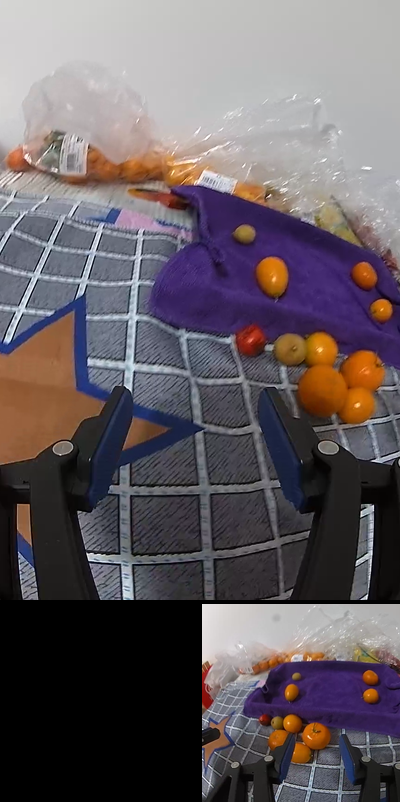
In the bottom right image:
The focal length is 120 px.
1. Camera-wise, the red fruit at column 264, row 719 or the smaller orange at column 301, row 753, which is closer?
smaller orange
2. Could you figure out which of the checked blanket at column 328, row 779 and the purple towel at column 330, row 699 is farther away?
purple towel
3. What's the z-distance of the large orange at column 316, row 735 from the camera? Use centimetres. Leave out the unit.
16.3
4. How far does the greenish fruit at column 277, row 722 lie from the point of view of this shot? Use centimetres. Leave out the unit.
20.4
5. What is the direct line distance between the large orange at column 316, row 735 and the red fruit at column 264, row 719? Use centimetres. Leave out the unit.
11.8
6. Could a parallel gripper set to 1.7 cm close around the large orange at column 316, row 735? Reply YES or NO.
NO
